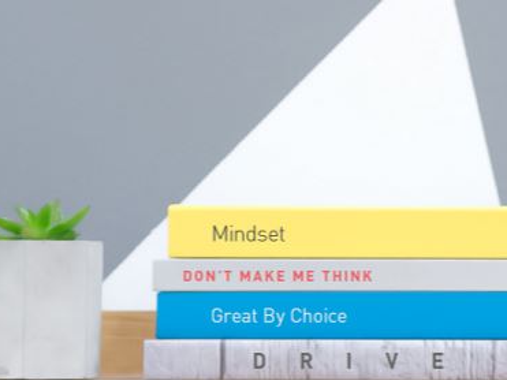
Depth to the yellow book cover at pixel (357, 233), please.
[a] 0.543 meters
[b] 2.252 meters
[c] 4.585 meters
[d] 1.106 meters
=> d
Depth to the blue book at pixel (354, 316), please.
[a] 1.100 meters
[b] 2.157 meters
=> a
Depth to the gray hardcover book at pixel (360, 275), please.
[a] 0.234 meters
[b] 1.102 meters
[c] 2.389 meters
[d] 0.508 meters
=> b
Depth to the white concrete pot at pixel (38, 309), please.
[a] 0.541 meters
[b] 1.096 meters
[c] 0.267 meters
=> b
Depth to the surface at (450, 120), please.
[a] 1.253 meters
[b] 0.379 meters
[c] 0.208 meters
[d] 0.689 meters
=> a
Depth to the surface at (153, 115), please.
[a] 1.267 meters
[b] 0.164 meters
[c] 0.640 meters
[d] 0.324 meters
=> a
